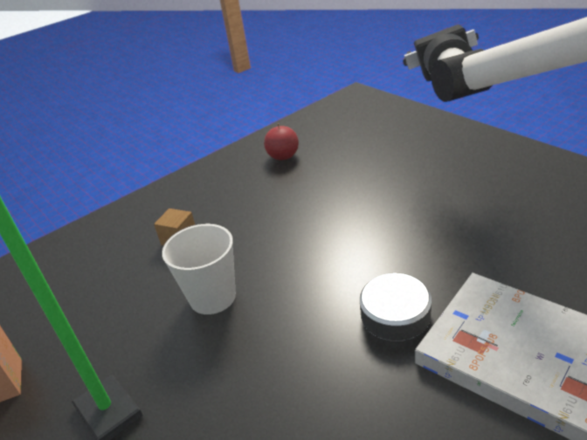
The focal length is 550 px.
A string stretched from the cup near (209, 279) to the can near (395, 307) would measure 22.5cm.
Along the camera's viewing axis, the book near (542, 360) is 57.2cm out.
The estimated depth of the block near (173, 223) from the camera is 82.2cm.
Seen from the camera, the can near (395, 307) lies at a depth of 64.1cm.
